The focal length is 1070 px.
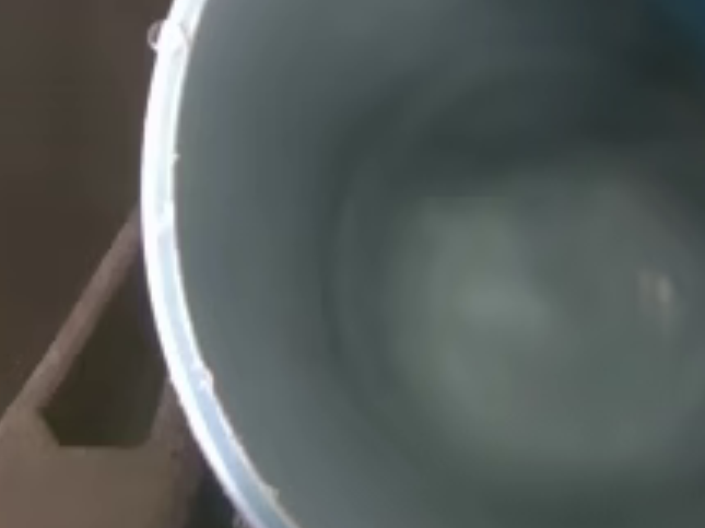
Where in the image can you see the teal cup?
(650,191)

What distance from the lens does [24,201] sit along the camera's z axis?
327mm

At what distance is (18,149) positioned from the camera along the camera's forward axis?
32.6cm

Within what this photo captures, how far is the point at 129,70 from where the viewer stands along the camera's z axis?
339mm

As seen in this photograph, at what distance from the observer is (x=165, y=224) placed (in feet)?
0.22

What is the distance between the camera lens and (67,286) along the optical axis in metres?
0.33
